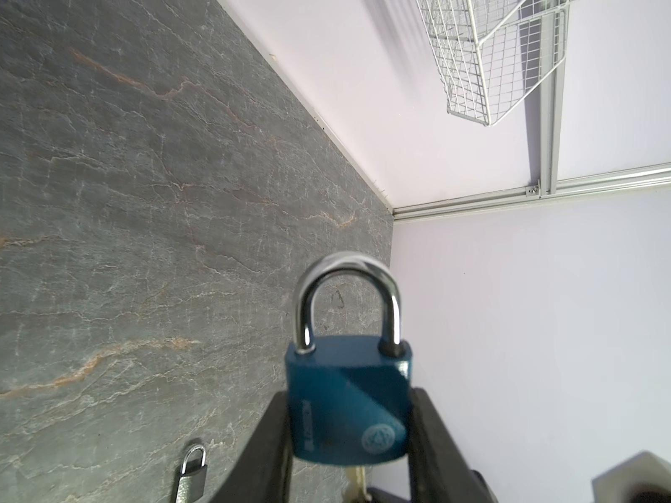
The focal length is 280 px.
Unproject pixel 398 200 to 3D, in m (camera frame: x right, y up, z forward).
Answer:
(0.191, 0.146, 0.847)

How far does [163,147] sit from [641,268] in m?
0.858

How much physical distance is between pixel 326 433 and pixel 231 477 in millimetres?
23

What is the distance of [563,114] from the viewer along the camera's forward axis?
48.9cm

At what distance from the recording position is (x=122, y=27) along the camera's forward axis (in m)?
0.291

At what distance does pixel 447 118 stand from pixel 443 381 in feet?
1.844

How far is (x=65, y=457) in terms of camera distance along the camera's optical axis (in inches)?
9.47

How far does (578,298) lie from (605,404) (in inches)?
7.59

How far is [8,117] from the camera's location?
0.225 m

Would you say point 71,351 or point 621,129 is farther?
point 621,129

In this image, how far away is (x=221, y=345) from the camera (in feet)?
1.176

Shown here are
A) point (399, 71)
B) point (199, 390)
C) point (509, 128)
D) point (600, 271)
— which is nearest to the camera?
point (199, 390)

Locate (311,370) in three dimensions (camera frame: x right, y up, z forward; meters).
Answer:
(-0.006, -0.031, 0.080)

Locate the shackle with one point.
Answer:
(345, 278)

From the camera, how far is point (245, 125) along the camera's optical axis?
0.410 meters

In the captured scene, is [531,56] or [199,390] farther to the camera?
[531,56]

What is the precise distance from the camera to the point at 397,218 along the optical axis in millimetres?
881

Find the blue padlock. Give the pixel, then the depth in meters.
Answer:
(348, 405), 0.080 meters

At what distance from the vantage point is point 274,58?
0.468 metres
